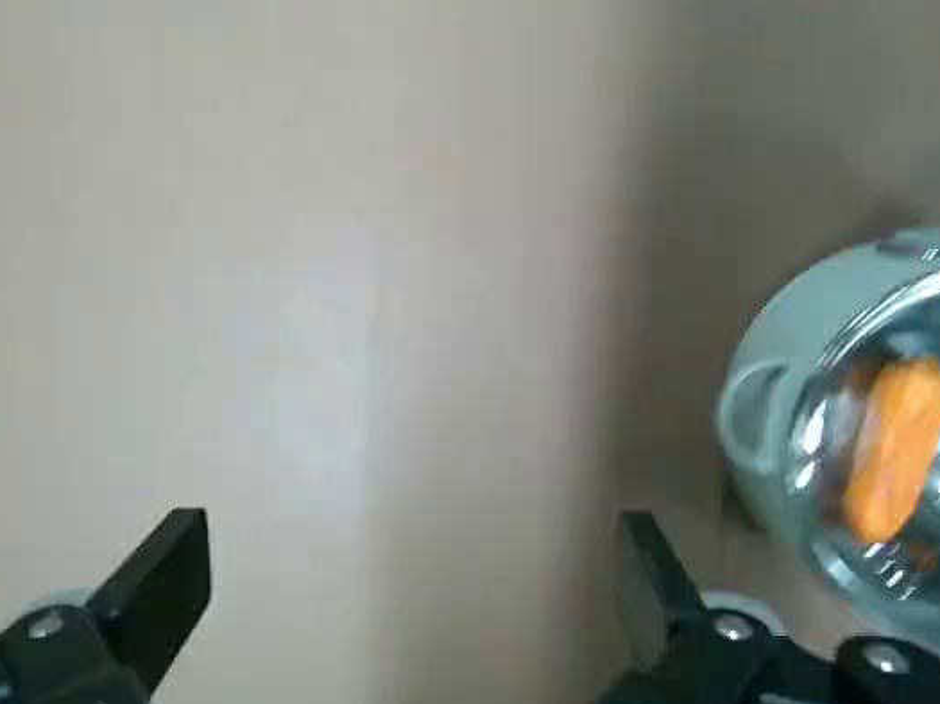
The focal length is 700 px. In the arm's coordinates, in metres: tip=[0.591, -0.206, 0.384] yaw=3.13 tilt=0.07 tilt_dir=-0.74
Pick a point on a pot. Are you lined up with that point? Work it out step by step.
Pot: pixel (776, 409)
Where the gripper would land: (479, 321)
Offset right in the image ≈ 0.181 m
Offset up in the image ≈ -0.039 m
Image right, in the arm's axes = (cos(yaw), sin(yaw)) = (cos(3.13), sin(3.13)) = (-1.000, 0.012)
Image up, in the arm's axes = (-sin(yaw), cos(yaw)) = (-0.012, -1.000)
Move = offset right · image right + offset up · image up = 0.181 · (-1.000, 0.012) + (-0.039) · (-0.012, -1.000) = (-0.181, 0.041) m
Target = tip + move = (0.591, -0.206) + (-0.181, 0.041) = (0.410, -0.165) m
Distance to move = √((-0.181)² + 0.041²) = 0.186 m
Lined up (within 0.02 m)? 0.186 ≥ 0.02, so no
